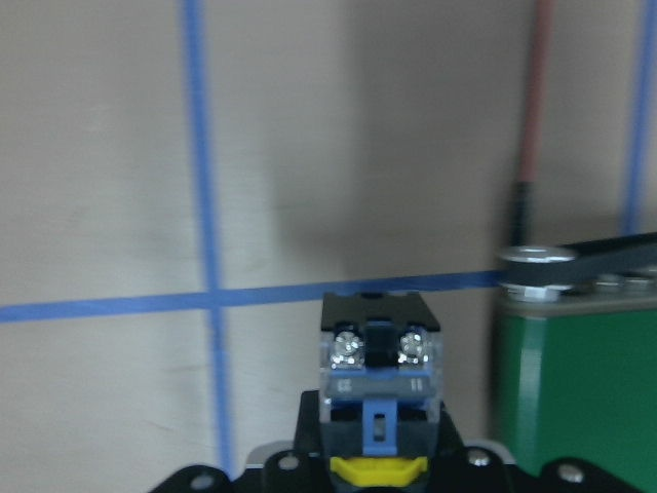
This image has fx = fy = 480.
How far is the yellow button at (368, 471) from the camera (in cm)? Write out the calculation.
Real size ≈ 2.3 cm
Endpoints: (334, 471), (423, 471)
Apparent size = 423 − 334 = 89 px
Depth = focal length × real size ÷ apparent size = 480 × 2.3 ÷ 89 = 12.4 cm
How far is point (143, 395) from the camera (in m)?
0.28
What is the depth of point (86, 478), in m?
0.28
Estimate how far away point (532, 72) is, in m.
0.26
